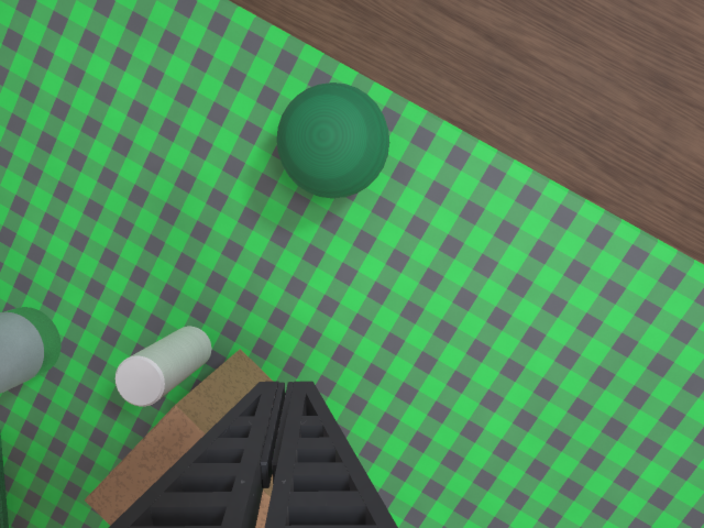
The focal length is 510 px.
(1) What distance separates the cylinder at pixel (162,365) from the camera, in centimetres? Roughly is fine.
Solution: 25 cm
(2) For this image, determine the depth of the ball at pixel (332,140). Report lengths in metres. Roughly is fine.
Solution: 0.23 m
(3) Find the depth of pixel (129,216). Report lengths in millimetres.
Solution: 306 mm
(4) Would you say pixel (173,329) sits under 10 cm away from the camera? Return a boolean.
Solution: false
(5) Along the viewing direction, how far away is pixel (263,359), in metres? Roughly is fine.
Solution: 0.31 m
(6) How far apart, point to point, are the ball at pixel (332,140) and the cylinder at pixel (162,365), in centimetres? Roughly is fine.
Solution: 14 cm
